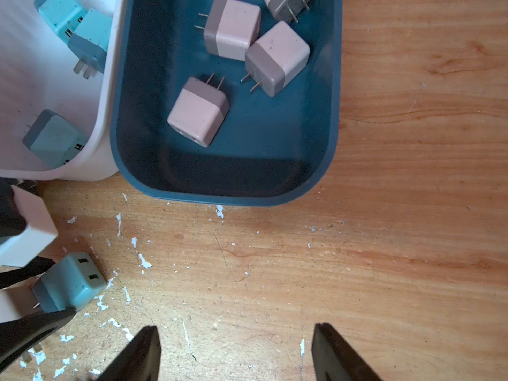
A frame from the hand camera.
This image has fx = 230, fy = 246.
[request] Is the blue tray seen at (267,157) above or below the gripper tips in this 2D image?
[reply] Above
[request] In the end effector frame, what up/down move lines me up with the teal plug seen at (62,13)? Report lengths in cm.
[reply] Up by 14.3 centimetres
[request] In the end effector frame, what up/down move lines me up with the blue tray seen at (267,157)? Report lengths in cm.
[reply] Up by 2.5 centimetres
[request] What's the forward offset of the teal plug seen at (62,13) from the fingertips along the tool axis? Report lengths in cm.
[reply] 23.0 centimetres
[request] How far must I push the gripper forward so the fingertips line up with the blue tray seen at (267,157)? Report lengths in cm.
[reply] 15.7 centimetres
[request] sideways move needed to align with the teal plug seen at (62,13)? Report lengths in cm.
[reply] Left by 17.9 centimetres
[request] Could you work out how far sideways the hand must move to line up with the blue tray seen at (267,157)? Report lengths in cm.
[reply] Right by 2.8 centimetres
